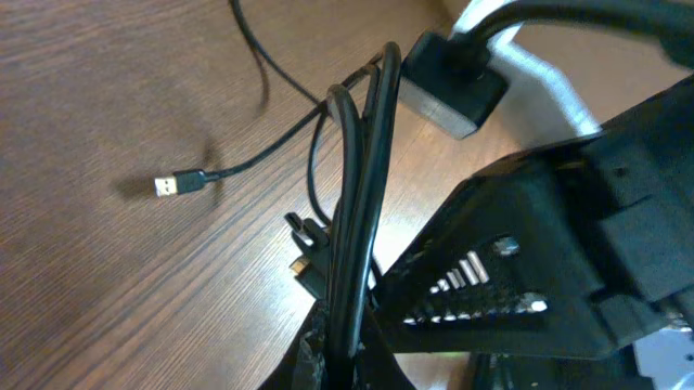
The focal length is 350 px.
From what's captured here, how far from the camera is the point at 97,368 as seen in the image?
19.5 cm

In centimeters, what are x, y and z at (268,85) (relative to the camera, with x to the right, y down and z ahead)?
(-7.7, -10.7, 33.9)

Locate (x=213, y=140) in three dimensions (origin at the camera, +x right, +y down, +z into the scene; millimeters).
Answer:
(-109, -45, 284)

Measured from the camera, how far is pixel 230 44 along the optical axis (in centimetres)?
32.3

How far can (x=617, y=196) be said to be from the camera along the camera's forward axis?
0.100 metres

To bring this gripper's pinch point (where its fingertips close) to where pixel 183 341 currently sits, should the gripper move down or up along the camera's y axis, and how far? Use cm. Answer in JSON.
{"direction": "down", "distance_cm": 6.2}

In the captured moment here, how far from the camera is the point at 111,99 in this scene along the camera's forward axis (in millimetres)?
241

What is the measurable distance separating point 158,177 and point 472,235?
8.53 inches

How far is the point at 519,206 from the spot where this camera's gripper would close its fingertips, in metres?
0.068

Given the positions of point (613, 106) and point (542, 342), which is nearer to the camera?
point (542, 342)

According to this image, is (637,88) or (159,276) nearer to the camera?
(159,276)

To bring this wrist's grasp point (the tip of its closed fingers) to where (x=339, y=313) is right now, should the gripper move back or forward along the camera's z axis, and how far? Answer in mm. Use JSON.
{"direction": "back", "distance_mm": 23}

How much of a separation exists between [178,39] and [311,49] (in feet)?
0.498

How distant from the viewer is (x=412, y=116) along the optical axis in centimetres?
50.3

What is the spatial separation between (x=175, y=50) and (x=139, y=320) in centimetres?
20.7

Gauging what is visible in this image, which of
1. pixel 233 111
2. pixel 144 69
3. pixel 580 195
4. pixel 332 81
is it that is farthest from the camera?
pixel 332 81

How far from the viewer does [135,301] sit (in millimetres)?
216

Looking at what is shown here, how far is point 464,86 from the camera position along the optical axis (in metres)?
0.128

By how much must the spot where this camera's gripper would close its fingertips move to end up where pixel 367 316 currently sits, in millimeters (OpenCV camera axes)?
(5, -6, -15)

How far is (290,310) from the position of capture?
0.939 ft

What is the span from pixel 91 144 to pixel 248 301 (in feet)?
0.494

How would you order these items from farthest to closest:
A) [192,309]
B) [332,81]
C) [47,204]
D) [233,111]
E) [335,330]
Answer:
[332,81] → [233,111] → [192,309] → [47,204] → [335,330]

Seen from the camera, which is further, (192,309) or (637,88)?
(637,88)

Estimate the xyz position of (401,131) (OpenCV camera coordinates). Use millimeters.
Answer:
(72, -86, 471)

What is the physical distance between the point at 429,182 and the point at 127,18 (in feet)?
1.226

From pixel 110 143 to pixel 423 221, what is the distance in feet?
1.114

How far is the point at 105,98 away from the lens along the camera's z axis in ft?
0.783
